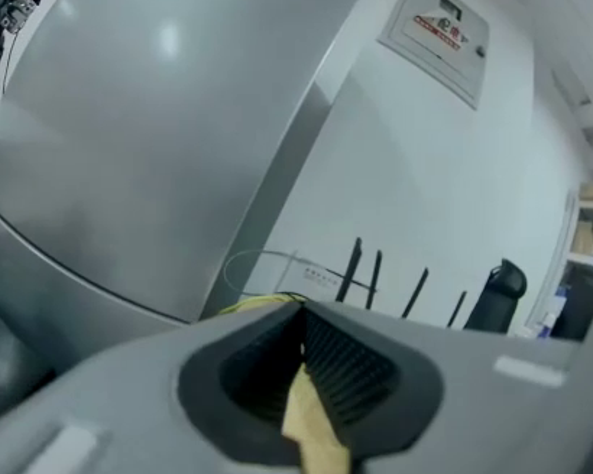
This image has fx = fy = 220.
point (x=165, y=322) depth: 31.5 cm
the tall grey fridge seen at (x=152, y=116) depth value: 23.0 cm
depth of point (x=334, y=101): 56.1 cm
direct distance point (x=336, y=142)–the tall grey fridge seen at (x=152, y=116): 49.0 cm
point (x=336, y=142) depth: 58.7 cm
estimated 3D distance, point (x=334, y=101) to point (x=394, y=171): 28.0 cm
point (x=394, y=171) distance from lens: 61.9 cm
